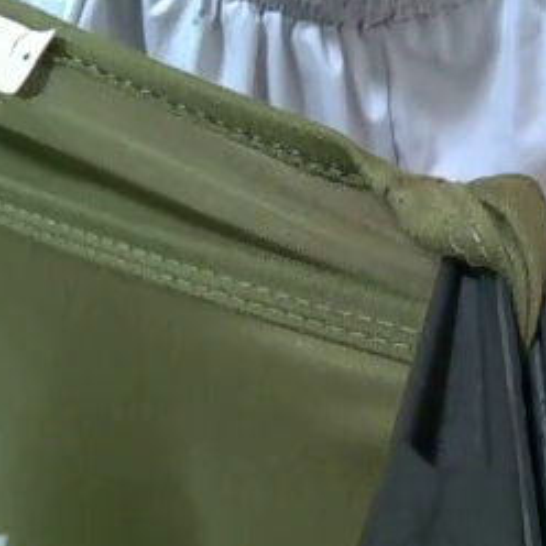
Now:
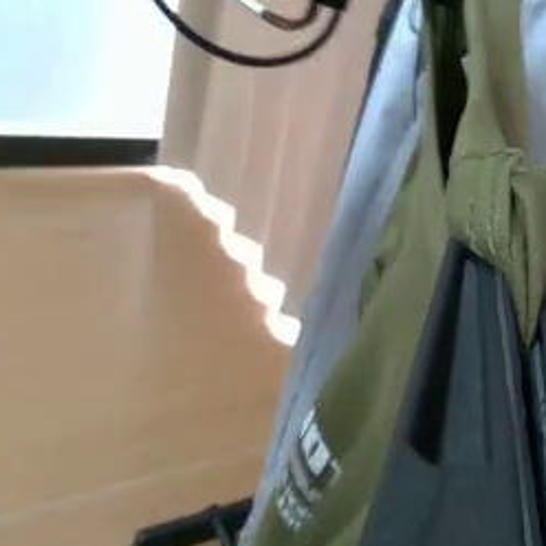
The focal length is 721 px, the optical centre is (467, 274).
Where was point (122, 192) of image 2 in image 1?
out of view
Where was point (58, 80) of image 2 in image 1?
out of view
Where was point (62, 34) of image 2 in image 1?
out of view
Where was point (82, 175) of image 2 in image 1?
out of view
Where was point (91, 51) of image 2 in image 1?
out of view
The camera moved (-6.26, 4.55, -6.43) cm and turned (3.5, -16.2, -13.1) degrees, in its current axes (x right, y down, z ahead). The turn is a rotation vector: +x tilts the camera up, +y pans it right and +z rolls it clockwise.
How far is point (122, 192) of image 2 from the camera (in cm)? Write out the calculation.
Match in image 1: out of view, so can't triangulate
Depth: about 180.5 cm
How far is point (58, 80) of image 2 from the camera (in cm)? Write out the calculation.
Match in image 1: out of view, so can't triangulate
Depth: about 179.2 cm
